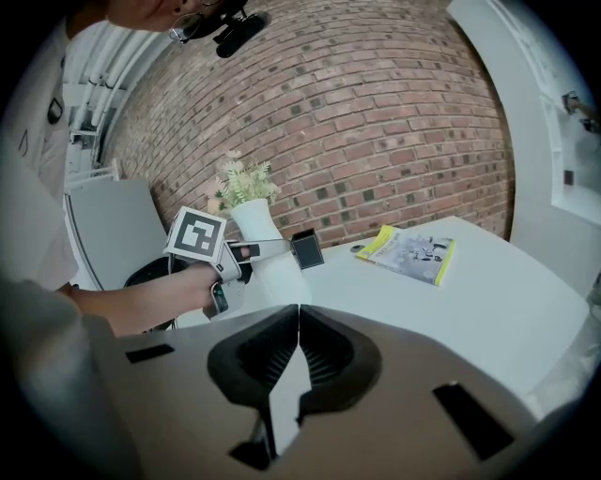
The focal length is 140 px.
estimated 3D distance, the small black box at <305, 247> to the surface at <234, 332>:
42.5 cm
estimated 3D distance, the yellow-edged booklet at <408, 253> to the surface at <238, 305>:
43.8 cm
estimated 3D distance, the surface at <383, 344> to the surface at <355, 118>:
63.9 cm
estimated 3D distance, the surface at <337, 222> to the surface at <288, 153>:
34.5 cm
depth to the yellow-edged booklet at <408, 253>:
34.9 cm
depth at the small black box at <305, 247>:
48.5 cm
